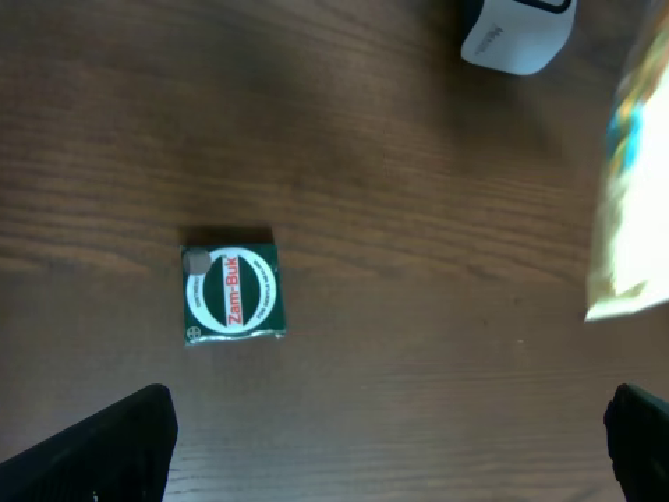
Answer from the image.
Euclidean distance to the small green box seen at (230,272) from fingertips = 22.5cm.
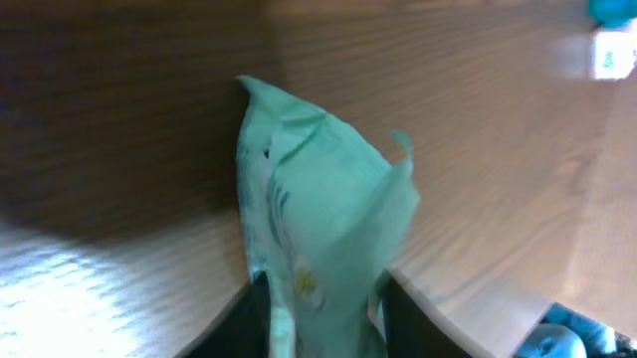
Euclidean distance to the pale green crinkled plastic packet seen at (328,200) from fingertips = 2.8cm.
